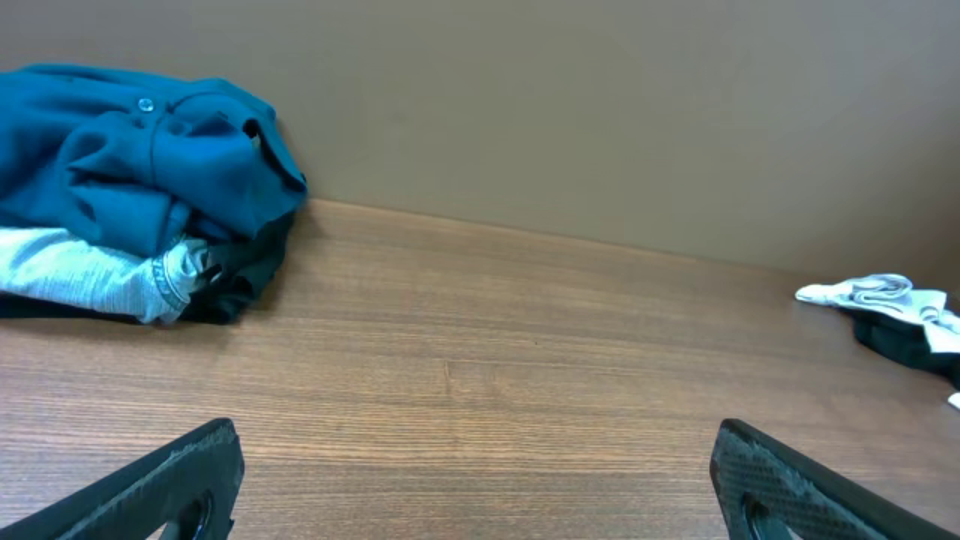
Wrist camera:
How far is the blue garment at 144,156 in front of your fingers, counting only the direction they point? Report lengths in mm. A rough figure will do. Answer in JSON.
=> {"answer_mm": 255}
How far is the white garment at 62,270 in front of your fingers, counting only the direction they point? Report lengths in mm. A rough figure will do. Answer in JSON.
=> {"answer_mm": 202}
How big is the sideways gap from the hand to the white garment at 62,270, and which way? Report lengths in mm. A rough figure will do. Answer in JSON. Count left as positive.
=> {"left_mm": 264}
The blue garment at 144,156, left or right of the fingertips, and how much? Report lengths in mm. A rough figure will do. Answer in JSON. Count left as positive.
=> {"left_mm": 227}
